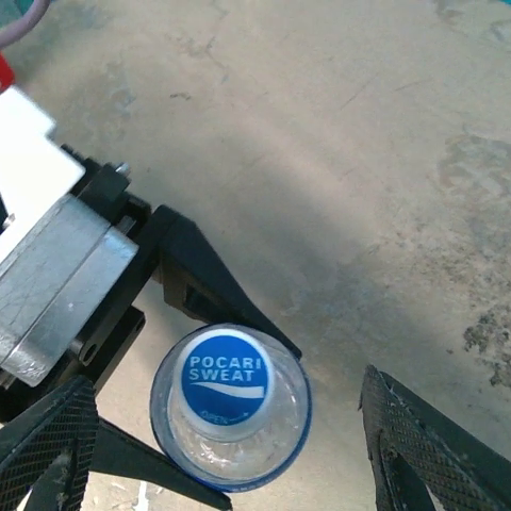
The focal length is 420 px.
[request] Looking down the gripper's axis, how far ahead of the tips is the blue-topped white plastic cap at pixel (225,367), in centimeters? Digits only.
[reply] 2.0
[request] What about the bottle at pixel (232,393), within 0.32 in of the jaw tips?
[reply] Nope.
